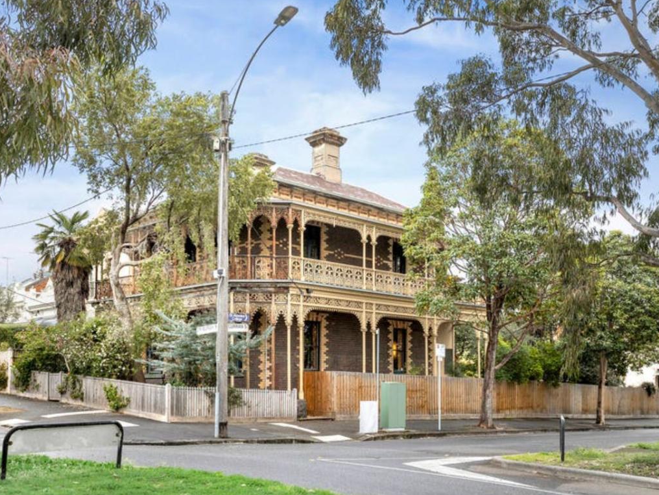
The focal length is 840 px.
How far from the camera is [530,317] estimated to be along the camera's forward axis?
92.9 feet

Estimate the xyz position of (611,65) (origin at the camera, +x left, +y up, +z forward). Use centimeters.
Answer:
(-525, 337, 1561)

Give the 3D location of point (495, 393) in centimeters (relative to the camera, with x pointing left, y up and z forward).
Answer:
(-660, -580, 3331)

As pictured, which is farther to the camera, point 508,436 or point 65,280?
point 65,280

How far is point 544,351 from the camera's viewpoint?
119ft

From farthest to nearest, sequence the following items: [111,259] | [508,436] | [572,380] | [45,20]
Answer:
[572,380] → [111,259] → [508,436] → [45,20]

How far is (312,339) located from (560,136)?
1638 centimetres

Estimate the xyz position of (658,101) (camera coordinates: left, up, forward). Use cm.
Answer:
(-594, 263, 1518)

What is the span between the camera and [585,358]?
123 feet

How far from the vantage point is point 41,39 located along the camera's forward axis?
970 cm

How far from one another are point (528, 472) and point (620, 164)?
730 centimetres

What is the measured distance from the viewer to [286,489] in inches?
355

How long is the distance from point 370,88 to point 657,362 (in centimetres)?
2518

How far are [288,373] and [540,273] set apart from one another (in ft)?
28.8

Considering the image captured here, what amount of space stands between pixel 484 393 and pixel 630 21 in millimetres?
15579

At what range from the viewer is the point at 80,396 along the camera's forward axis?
26.2m

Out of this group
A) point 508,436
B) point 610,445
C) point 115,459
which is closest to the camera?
point 115,459

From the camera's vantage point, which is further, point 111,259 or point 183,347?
point 111,259

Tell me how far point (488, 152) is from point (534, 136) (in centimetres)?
111

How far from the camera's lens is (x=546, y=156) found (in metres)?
17.7

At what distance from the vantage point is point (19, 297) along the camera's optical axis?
2596 inches

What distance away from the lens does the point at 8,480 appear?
8.98m

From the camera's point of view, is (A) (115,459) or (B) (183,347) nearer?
(A) (115,459)
